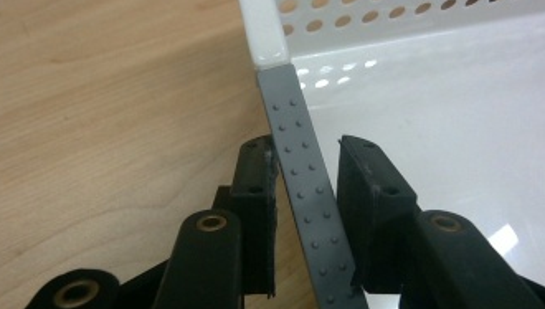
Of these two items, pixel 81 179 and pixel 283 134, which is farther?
pixel 81 179

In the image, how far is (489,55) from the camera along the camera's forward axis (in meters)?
0.207

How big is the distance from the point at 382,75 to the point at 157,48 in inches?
5.12

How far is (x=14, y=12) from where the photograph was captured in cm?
21.7

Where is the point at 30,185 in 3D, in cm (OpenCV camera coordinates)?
(-11.8, 1.5, 17.5)

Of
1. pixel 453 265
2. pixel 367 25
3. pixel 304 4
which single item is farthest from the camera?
pixel 367 25

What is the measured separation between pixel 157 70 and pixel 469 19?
18.1cm

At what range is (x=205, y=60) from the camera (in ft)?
0.683

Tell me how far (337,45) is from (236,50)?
59 millimetres

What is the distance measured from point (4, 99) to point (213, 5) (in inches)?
5.12

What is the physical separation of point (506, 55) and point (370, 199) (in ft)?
0.616

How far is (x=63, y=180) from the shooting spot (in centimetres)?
17.6

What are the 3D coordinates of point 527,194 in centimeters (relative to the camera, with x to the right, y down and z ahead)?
(13.0, 2.0, 18.0)

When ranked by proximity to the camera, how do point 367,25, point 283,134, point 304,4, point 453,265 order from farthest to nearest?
point 367,25 → point 304,4 → point 283,134 → point 453,265

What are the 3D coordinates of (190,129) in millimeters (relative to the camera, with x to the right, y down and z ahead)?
(-43, -13, 190)

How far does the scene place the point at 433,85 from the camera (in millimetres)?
199

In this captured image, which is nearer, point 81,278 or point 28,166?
point 81,278

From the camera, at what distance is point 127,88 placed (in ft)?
0.652

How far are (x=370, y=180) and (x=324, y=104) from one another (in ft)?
0.384

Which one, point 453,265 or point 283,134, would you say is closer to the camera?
point 453,265

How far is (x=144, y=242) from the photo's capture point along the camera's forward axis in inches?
6.55

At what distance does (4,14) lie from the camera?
216 millimetres

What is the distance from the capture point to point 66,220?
0.554 ft
